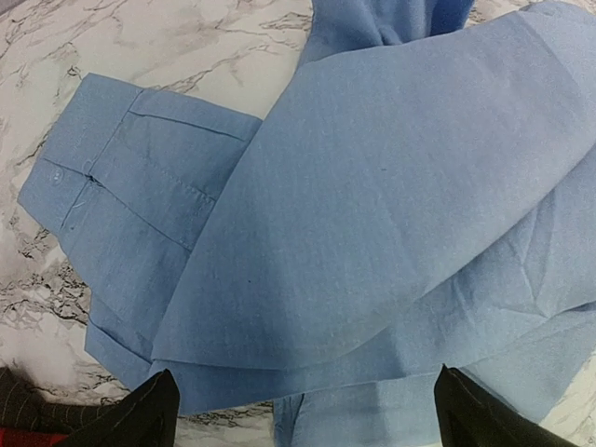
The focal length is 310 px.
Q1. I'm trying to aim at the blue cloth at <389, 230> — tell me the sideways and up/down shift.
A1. right 3.0 centimetres, up 4.0 centimetres

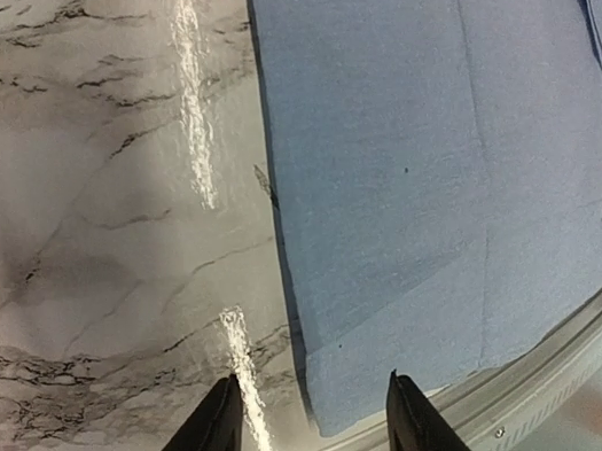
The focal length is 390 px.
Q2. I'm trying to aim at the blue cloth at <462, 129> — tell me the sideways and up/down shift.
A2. right 6.3 centimetres, up 4.8 centimetres

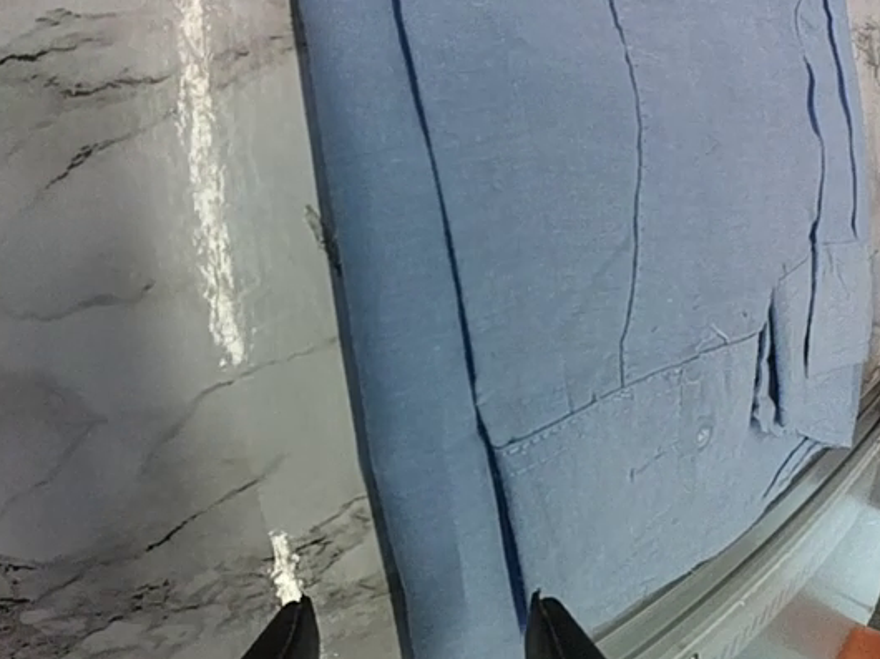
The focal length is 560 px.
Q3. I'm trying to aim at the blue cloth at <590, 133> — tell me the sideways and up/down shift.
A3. right 4.0 centimetres, up 8.0 centimetres

